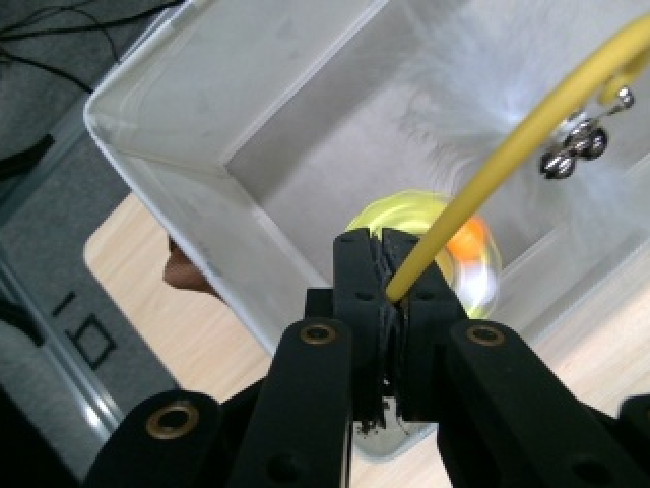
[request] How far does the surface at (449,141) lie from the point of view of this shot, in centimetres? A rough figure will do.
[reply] Around 41 centimetres
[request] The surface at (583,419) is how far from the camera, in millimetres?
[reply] Around 54 millimetres
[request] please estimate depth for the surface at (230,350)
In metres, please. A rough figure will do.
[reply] Around 0.46 metres
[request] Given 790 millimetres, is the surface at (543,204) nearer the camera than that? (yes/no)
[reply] Yes
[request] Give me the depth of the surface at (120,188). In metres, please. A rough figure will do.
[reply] Around 1.22 metres
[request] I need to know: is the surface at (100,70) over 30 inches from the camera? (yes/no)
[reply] Yes
